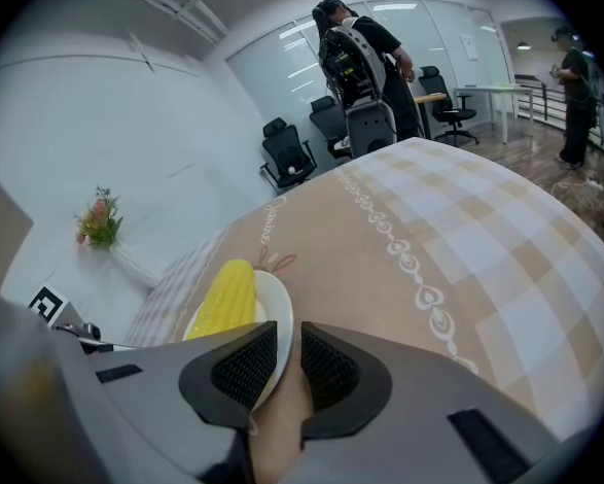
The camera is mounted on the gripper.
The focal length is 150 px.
- Roughly how far is pixel x=410, y=234 from the corn at x=222, y=296 in the actual scene, in centimetres? Answer "not visible" if you can't see it.
- 17.1 centimetres
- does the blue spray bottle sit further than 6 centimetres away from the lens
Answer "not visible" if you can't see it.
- not visible
- How far away does pixel x=277, y=295 sit from the point where this was shot, in centimetres?
- 12.9 centimetres
